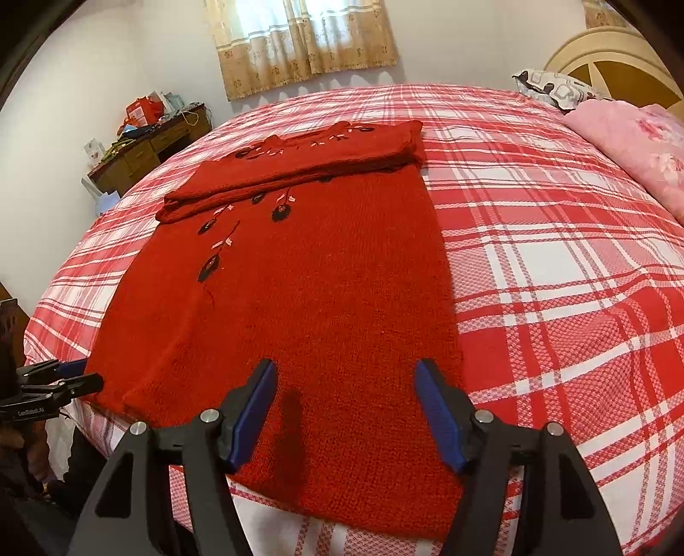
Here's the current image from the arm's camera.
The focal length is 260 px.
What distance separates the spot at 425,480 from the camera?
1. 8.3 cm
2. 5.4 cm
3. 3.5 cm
1.
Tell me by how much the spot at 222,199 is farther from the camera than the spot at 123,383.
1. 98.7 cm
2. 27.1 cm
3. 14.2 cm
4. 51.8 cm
3.
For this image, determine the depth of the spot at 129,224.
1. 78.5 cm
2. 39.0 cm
2.
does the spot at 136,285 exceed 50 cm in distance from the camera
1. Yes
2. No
2.
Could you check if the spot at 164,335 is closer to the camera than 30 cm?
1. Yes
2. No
1.
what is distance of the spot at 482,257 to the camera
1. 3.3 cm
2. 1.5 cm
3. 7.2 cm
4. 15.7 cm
4.
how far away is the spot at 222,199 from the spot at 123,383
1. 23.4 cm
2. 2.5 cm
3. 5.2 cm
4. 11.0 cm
1.
